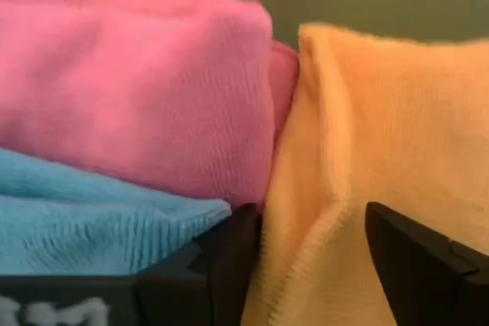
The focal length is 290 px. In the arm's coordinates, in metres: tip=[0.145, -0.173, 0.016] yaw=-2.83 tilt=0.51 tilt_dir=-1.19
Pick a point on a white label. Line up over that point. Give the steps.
White label: at (91, 311)
Spot straight below the gripper: (310, 213)
Gap right in the image: about -0.031 m
Gap up in the image: about -0.010 m
Image right, in the arm's axes = (cos(yaw), sin(yaw)) = (cos(-2.83), sin(-2.83)) = (-0.952, -0.307)
Image up, in the arm's axes = (-sin(yaw), cos(yaw)) = (0.307, -0.952)
Move = gap right * image right + gap up * image up = -0.031 * (-0.952, -0.307) + (-0.010) * (0.307, -0.952) = (0.026, 0.019) m
New position = tip + move = (0.145, -0.173) + (0.026, 0.019) = (0.171, -0.154) m
Length of the move = sqrt(0.026^2 + 0.019^2) = 0.032 m
Lined up already (within 0.02 m)? 0.032 >= 0.02, so no
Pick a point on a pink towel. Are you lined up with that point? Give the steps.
Pink towel: at (134, 95)
Spot straight below the gripper: (310, 213)
Gap right in the image: about -0.060 m
Gap up in the image: about 0.040 m
Image right, in the arm's axes = (cos(yaw), sin(yaw)) = (cos(-2.83), sin(-2.83)) = (-0.952, -0.307)
Image up, in the arm's axes = (-sin(yaw), cos(yaw)) = (0.307, -0.952)
Move = gap right * image right + gap up * image up = -0.060 * (-0.952, -0.307) + 0.040 * (0.307, -0.952) = (0.069, -0.020) m
New position = tip + move = (0.145, -0.173) + (0.069, -0.020) = (0.214, -0.193) m
Length of the move = sqrt(0.069^2 + (-0.020)^2) = 0.072 m
Lined up (within 0.02 m)? 0.072 >= 0.02, so no
